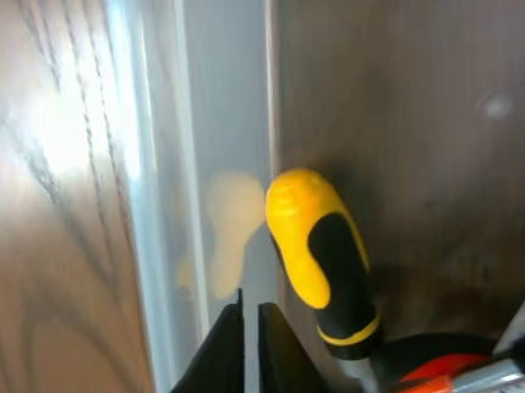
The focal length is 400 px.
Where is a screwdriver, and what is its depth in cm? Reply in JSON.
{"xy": [317, 240], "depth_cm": 13.4}
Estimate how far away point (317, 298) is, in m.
0.138
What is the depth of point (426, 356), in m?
0.137
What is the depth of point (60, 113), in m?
0.170
